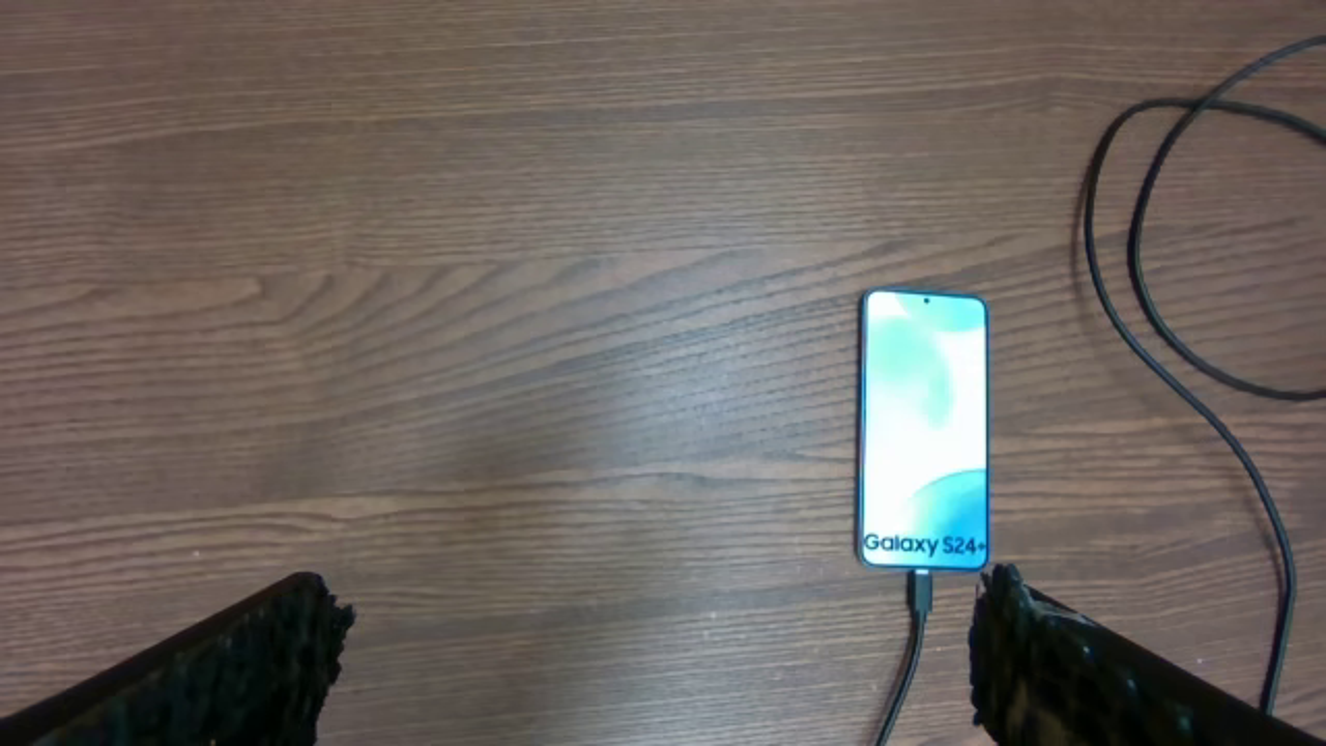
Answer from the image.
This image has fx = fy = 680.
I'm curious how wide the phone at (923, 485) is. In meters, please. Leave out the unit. 0.075
